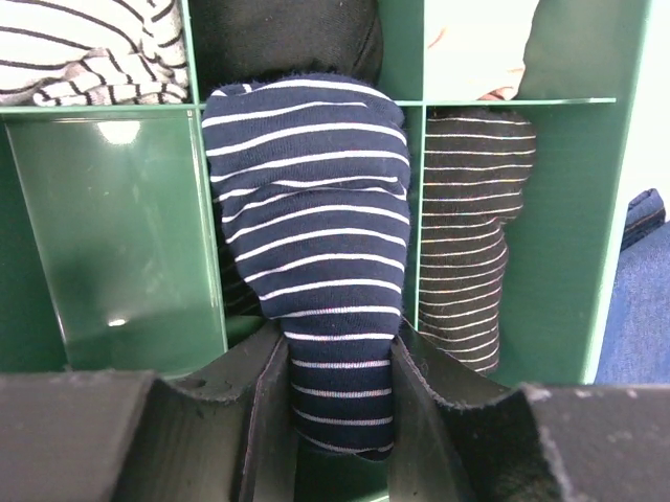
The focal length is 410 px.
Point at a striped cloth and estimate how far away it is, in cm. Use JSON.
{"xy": [308, 154], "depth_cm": 9.7}
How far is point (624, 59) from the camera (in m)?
0.119
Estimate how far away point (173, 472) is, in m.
0.047
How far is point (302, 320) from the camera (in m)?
0.103
